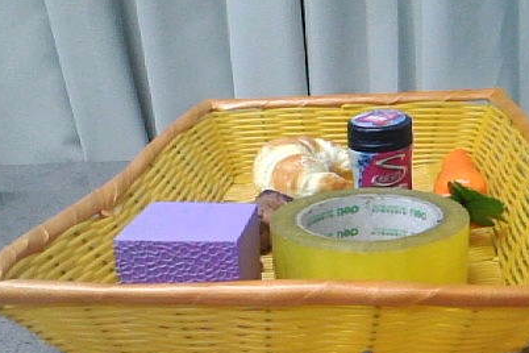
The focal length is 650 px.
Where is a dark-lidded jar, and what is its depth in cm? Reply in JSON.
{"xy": [378, 152], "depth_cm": 45.9}
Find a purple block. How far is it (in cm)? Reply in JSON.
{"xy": [188, 244], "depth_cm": 31.1}
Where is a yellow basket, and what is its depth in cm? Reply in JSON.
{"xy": [305, 310], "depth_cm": 27.3}
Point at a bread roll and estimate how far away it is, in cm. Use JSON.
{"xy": [302, 165], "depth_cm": 50.5}
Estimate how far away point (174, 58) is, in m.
0.75
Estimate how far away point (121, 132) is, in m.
0.78
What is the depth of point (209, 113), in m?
0.60
